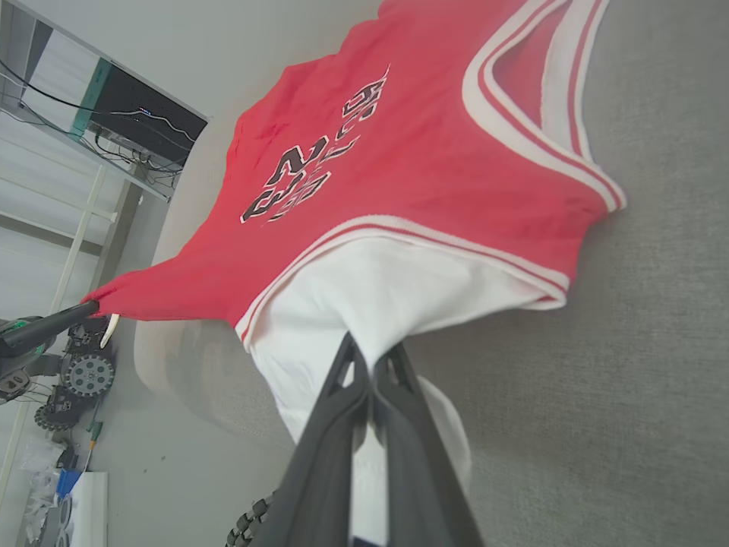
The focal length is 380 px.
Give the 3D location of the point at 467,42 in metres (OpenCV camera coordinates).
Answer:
(0.063, -0.140, 0.227)

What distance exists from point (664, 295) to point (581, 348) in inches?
1.40

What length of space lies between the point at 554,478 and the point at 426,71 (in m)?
0.23

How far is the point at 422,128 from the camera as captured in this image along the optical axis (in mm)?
214

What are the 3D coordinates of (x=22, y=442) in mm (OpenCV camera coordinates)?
(-1648, 815, 1756)

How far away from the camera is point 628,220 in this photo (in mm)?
153

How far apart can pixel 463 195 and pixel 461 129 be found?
0.160ft

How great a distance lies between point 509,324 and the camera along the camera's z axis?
17.4cm

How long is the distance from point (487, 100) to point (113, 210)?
252.1 cm

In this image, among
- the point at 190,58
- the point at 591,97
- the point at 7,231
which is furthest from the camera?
the point at 7,231

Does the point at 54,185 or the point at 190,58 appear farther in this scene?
the point at 54,185

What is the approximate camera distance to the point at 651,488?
0.13 metres

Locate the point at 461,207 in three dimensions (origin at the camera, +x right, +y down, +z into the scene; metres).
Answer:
(0.042, -0.028, 0.164)

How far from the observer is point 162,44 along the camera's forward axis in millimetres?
894

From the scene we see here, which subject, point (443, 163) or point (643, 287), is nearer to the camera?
point (643, 287)

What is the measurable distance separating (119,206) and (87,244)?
0.28 m

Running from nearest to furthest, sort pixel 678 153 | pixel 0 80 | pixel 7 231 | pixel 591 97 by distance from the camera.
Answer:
pixel 678 153
pixel 591 97
pixel 0 80
pixel 7 231

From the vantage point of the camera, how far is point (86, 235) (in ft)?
7.04

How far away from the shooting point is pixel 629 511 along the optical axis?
13.2 cm

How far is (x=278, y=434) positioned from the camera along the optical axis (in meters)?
0.27

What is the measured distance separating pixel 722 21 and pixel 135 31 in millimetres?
1097

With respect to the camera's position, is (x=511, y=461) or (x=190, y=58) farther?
(x=190, y=58)

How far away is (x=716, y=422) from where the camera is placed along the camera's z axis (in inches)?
4.76
